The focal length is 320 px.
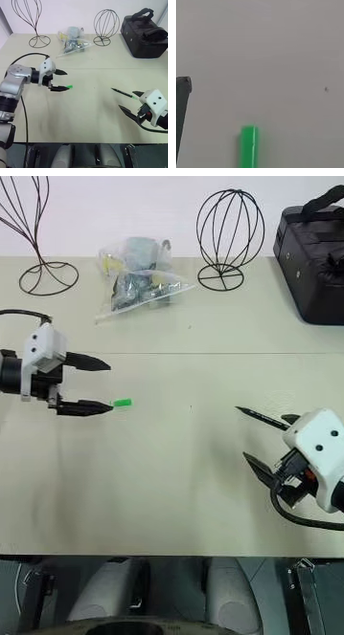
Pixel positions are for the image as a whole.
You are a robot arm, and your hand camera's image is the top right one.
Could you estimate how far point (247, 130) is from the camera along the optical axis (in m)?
0.182

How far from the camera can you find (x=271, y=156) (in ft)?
0.615

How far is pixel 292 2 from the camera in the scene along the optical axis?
0.808ft

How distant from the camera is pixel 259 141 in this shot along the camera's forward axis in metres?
0.193

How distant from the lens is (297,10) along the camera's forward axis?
241 millimetres

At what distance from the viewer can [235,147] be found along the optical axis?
192 millimetres
